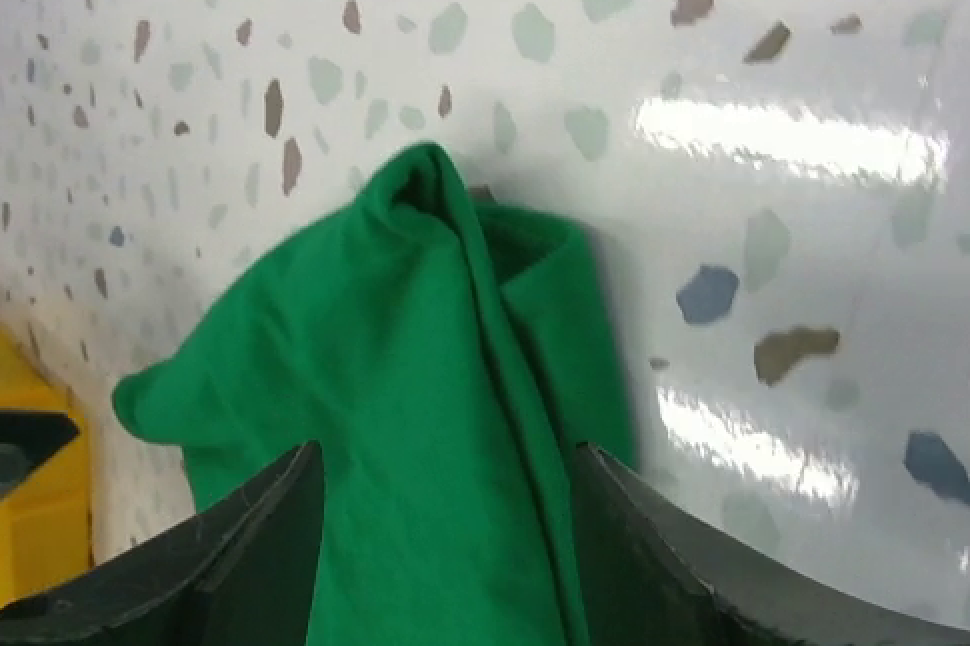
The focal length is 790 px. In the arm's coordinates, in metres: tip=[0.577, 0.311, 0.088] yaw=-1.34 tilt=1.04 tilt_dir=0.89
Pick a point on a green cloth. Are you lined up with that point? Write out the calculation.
Green cloth: pixel (425, 335)
Going straight down, the gripper lands at: (617, 421)
Error right in the picture ~ -0.041 m
Error up in the picture ~ 0.020 m
Picture right, in the arm's axes = (cos(yaw), sin(yaw)) = (cos(-1.34), sin(-1.34)) = (0.229, -0.973)
Picture up, in the arm's axes = (-sin(yaw), cos(yaw)) = (0.973, 0.229)
Move = error right * picture right + error up * picture up = -0.041 * (0.229, -0.973) + 0.020 * (0.973, 0.229) = (0.010, 0.044) m
New position = tip + move = (0.577, 0.311) + (0.010, 0.044) = (0.587, 0.355) m
Distance to move = sqrt(0.010**2 + 0.044**2) = 0.045 m
Lined up (within 0.02 m)? 0.045 >= 0.02, so no
